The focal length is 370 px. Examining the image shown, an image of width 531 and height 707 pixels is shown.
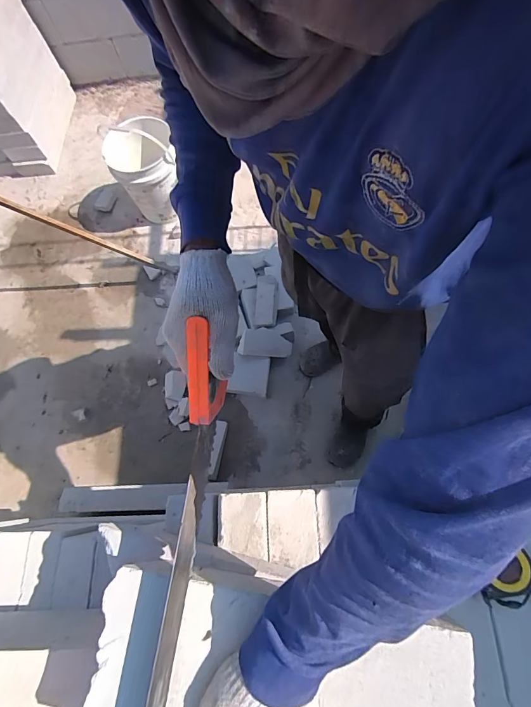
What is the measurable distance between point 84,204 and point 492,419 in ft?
6.673

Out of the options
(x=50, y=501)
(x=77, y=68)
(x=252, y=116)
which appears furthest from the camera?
(x=77, y=68)

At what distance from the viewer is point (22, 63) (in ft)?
5.335

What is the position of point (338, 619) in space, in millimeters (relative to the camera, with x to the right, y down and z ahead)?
(54, 198, 274)

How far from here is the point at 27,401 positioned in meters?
1.467

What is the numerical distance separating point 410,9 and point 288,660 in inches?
16.57

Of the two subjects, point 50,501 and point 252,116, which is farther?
point 50,501

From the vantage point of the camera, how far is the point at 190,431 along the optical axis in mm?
1372

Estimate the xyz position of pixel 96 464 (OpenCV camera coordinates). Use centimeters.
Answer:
(-62.6, 40.9, 136.5)

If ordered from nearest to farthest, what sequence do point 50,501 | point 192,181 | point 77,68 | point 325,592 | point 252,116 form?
point 252,116 < point 325,592 < point 192,181 < point 50,501 < point 77,68

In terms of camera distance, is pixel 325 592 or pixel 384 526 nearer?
pixel 384 526

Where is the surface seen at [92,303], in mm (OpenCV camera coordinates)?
(-749, -216, 1605)

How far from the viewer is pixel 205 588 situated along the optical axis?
1.354 feet

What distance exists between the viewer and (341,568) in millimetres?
273

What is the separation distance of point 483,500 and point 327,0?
0.224 m

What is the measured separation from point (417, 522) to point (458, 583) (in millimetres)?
40

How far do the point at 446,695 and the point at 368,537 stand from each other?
0.257 m

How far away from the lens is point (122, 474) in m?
1.342

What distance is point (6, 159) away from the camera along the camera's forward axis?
175.5 cm

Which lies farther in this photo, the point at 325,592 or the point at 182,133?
the point at 182,133

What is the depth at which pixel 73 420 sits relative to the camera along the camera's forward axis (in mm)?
1423

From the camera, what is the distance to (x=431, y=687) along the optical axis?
0.362 meters

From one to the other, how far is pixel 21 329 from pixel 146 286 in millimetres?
570
